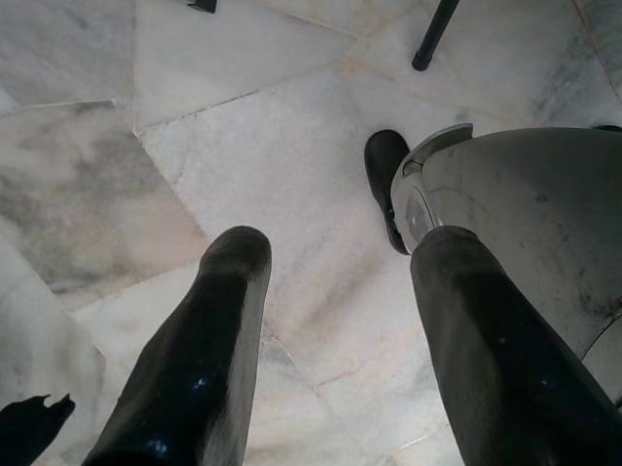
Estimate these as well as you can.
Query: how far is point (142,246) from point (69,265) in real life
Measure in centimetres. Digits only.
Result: 13.7
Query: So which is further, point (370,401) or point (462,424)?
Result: point (370,401)
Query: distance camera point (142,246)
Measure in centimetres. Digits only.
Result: 63.9
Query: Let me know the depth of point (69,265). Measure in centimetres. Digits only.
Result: 65.9
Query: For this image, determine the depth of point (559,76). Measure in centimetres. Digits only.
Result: 53.6
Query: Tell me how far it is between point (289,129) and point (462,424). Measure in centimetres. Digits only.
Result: 54.0
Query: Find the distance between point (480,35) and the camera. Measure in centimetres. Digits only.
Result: 52.9
